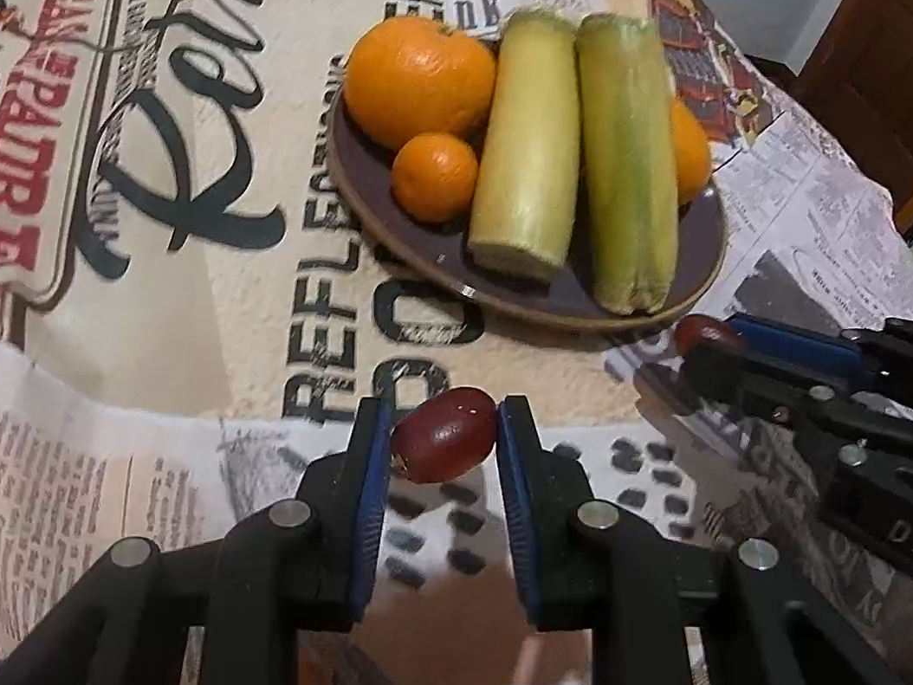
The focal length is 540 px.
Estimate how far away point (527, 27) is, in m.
0.202
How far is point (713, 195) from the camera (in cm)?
24.6
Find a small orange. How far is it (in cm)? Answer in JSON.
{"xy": [434, 171], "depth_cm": 19.3}
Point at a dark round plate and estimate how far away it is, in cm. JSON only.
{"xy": [361, 166], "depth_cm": 21.3}
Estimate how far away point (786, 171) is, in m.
0.310
